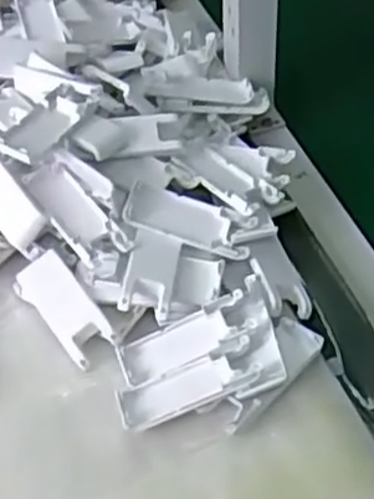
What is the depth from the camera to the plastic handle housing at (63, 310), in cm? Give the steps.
Opposite edges: (40, 256), (113, 342)
True span across the view ≈ 9.0 cm
Apparent span = √((113 - 40)² + (342 - 256)²) = 113 px
Focal length ≈ 790 px
Depth = focal length · true span / apparent span = 790 · 9.0 / 113 = 62.9 cm
